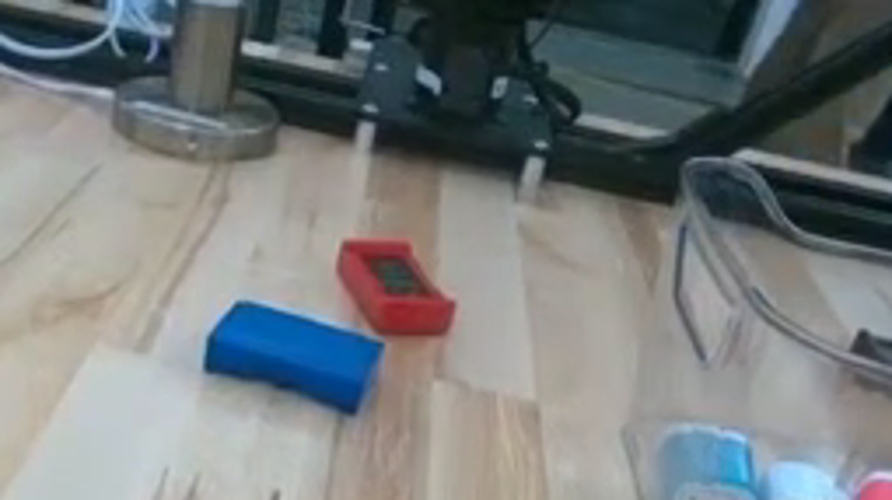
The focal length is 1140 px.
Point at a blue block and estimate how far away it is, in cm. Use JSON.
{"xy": [274, 347], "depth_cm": 43.3}
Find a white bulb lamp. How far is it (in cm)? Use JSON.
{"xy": [197, 120], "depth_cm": 64.9}
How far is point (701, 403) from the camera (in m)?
0.387
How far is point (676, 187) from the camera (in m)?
0.735
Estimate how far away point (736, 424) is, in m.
0.374
